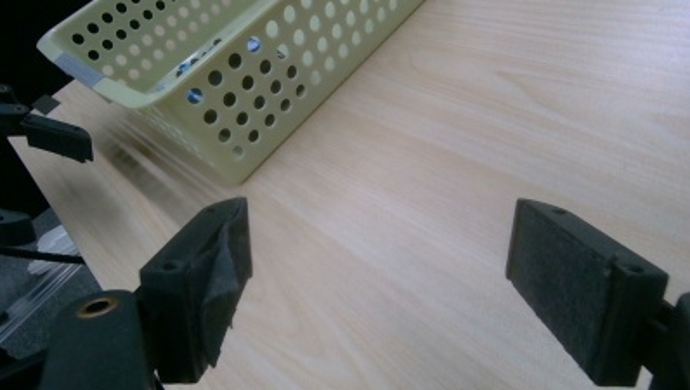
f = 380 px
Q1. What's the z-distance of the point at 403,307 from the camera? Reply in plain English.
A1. Seen from the camera, the point at 403,307 lies at a depth of 17.4 cm.

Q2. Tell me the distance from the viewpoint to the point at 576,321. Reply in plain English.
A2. From the viewpoint of this photo, the point at 576,321 is 7.6 cm away.

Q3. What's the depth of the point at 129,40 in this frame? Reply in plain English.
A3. The photo places the point at 129,40 at a depth of 33.4 cm.

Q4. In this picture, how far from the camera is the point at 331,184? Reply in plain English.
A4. The point at 331,184 appears at a camera distance of 22.9 cm.

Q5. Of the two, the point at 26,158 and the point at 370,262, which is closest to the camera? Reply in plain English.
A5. Of the point at 26,158 and the point at 370,262, the camera is closer to the point at 370,262.

